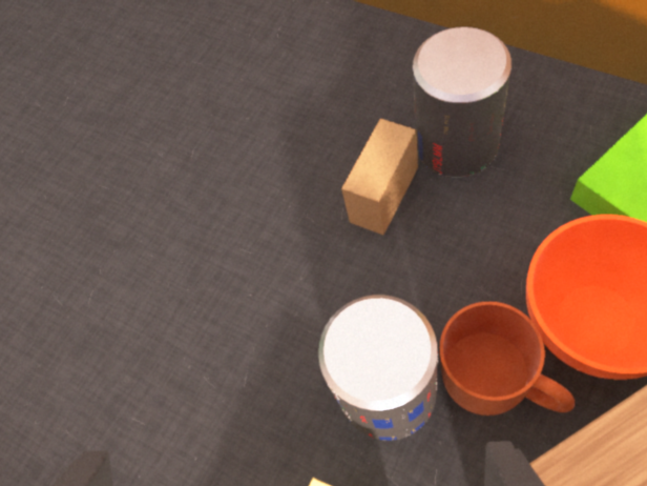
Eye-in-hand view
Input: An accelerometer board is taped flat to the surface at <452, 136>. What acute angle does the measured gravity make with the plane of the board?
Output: approx. 0 deg
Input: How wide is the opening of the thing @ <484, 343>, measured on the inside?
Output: approx. 6.6 centimetres
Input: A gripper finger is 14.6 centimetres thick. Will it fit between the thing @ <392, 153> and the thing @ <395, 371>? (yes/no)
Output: no
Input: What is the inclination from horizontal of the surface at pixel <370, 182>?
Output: approx. 0 deg
